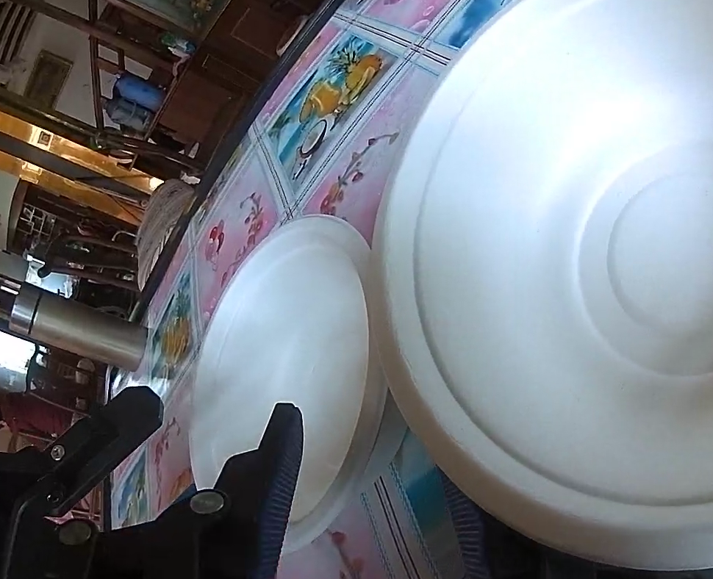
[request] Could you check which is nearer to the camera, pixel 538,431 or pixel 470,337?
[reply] Pixel 538,431 is in front.
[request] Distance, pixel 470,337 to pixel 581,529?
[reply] ~0.059 meters
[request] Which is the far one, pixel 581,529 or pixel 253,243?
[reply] Probably pixel 253,243.
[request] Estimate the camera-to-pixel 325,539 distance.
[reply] Approximately 0.178 meters.
